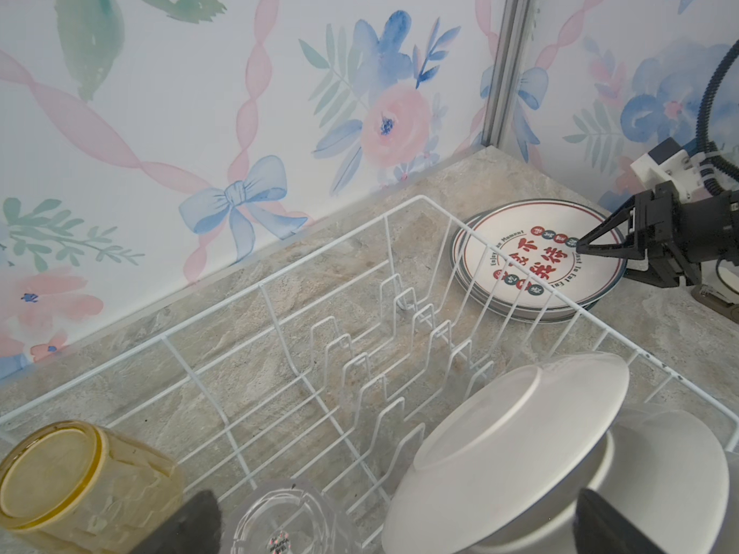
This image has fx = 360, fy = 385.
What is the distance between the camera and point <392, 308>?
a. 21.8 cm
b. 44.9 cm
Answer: b
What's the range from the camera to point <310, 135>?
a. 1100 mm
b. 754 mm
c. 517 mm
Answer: c
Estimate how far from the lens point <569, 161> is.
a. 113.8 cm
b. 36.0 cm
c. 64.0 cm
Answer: c
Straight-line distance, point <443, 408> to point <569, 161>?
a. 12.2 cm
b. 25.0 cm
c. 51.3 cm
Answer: c
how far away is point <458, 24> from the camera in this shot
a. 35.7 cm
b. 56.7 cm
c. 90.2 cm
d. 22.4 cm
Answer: b
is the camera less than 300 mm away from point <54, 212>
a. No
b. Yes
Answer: a
